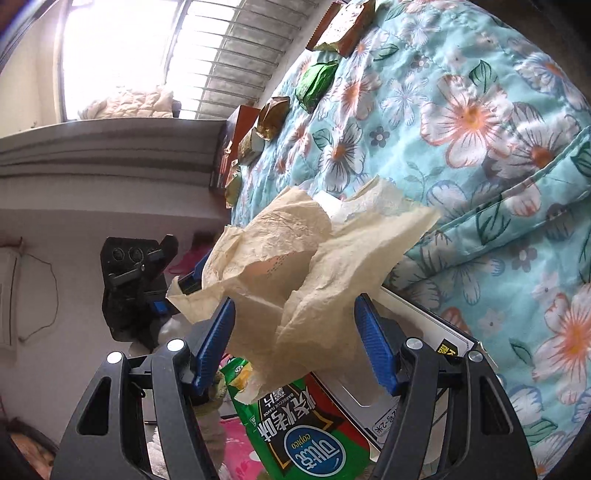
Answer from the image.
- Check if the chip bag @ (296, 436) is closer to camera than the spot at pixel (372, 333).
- No.
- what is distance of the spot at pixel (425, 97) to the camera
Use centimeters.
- 11.3 cm.
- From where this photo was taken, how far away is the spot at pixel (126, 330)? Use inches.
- 6.9 in.
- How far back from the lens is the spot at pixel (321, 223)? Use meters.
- 0.138 m.
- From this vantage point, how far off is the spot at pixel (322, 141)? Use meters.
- 0.226 m.
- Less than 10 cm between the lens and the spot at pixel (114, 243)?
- No.
